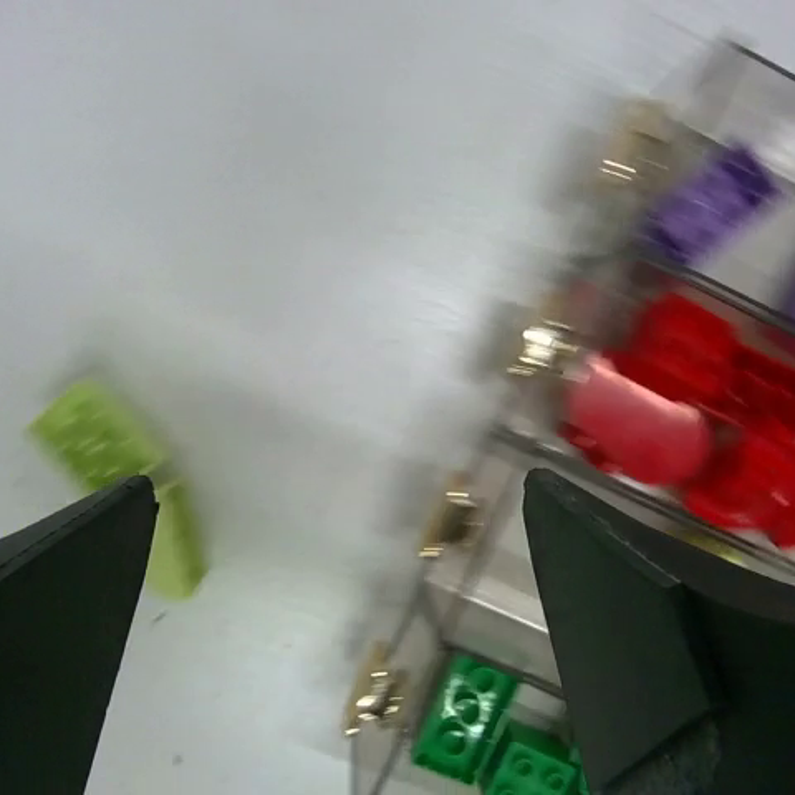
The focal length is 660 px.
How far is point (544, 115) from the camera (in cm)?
28.5
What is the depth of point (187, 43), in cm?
27.8
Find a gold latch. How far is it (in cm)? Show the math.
Position in the image: (378, 696)
Opposite edges: (355, 685), (403, 703)
Size in pixels = sqrt((403 - 355)^2 + (703 - 685)^2) = 51 px
True size ≈ 2.1 cm
Distance from the camera = focal length * true size / size in pixels = 660 * 2.1 / 51 = 27.2 cm
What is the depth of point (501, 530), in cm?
29.8
